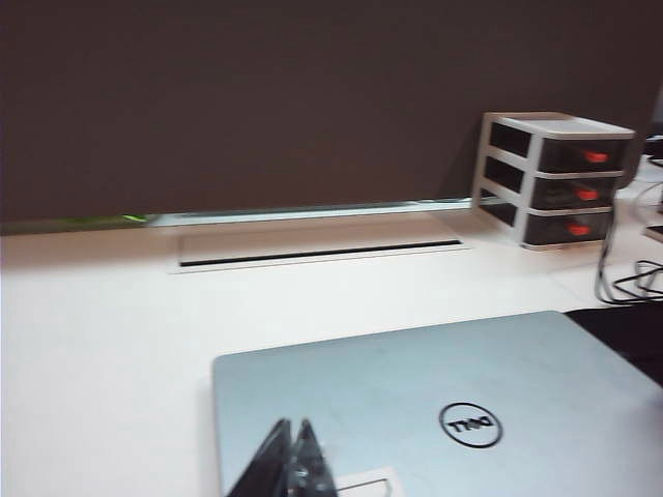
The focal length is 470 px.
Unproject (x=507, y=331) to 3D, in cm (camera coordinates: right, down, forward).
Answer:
(14.6, 7.2, 41.3)

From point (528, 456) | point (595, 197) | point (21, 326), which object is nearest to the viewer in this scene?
point (528, 456)

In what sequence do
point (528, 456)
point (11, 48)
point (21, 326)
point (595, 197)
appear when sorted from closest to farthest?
point (528, 456) < point (21, 326) < point (11, 48) < point (595, 197)

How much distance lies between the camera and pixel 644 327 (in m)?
0.453

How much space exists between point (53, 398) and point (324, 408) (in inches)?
7.97

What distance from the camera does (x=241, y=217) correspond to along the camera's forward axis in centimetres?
69.8

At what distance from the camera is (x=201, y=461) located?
0.991ft

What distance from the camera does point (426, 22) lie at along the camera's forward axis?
62.6cm

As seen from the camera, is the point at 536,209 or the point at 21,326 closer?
the point at 21,326

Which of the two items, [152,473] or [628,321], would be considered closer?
[152,473]

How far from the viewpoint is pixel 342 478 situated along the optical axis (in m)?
0.269

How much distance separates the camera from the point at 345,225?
2.284 ft

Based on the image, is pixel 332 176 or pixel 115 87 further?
pixel 332 176

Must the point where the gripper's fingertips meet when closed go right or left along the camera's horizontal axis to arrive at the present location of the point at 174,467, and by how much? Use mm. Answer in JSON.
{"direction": "left", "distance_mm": 95}

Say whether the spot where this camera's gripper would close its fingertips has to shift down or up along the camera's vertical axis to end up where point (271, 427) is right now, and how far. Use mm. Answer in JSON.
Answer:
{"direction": "down", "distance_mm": 76}

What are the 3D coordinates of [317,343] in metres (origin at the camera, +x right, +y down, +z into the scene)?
(-0.019, 0.077, 0.387)

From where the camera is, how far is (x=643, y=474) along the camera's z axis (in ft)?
0.915

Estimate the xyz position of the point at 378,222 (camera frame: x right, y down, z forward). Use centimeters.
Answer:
(5.8, -4.2, 71.1)

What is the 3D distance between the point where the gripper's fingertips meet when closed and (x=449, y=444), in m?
0.230

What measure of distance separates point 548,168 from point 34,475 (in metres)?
0.595

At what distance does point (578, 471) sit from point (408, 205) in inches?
21.21

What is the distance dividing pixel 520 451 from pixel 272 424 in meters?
0.156

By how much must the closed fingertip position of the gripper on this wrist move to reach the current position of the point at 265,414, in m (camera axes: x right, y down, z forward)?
(-0.040, 0.071, 0.217)

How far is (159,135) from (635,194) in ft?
2.760

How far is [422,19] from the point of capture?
2.047 feet

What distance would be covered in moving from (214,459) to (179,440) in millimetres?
30

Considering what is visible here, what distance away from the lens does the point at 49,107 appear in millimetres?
562
